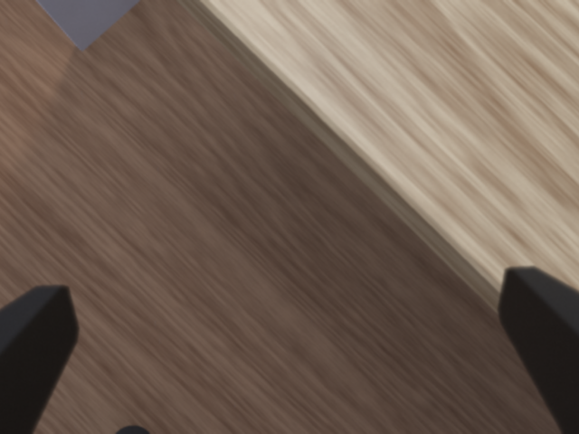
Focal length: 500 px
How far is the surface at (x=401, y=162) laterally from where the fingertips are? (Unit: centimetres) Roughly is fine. Right: 4cm.
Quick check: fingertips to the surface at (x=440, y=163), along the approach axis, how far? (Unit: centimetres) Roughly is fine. About 11cm.
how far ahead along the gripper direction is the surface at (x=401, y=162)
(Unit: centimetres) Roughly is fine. About 11cm.
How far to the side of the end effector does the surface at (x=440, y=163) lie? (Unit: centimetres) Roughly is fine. Right: 6cm.
